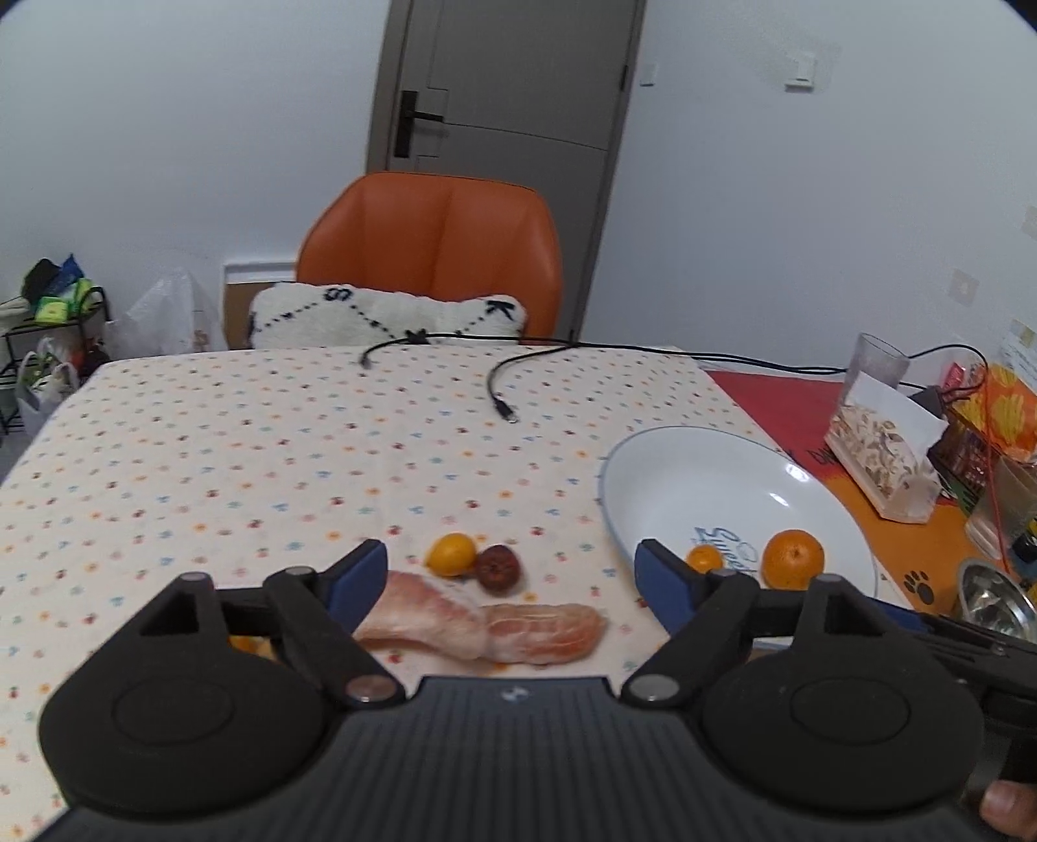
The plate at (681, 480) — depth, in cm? Roughly 34.9 centimetres from the viewpoint.
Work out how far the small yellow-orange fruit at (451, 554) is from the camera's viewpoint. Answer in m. 0.253 metres or so.
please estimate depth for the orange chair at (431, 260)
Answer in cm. Somewhere near 85.0 centimetres.
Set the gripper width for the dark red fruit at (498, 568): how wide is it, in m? Best guess: 0.025 metres.
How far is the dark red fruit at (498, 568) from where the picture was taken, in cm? Estimated at 24.9 centimetres.
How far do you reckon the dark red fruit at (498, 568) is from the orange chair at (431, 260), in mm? Just about 733 millimetres.
